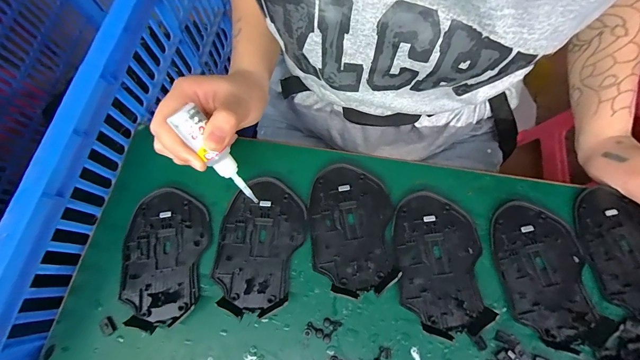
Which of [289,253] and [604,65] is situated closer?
[289,253]

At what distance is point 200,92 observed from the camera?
23.9 centimetres

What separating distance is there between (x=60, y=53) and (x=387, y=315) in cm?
84.9

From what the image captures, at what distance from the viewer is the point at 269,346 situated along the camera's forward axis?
0.774 feet

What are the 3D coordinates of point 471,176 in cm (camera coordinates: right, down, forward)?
(14.4, -0.3, 28.2)

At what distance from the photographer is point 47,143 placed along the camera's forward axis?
0.768 ft

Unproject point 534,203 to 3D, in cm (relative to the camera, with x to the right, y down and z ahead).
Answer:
(19.4, 2.1, 26.9)

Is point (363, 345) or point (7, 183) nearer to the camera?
point (363, 345)

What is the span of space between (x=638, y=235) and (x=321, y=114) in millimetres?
321

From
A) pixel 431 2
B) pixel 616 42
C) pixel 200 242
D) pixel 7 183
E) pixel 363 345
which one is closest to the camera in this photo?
pixel 431 2

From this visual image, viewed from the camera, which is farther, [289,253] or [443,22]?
[289,253]

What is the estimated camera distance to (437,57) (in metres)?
0.211

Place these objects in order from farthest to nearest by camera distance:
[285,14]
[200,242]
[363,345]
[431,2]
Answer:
[200,242] → [363,345] → [285,14] → [431,2]

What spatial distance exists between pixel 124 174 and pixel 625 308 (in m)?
0.450

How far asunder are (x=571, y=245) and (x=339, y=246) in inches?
7.74

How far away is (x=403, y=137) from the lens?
0.377 meters

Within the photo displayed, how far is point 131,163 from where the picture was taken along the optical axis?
0.291m

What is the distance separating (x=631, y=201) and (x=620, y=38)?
15.8 cm

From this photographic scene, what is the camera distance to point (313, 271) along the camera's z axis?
252mm

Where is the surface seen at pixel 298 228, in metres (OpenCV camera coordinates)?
(-0.020, 0.043, 0.264)

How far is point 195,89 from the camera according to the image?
238 mm

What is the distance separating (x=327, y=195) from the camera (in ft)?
0.895

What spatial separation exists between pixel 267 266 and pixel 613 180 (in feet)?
1.038
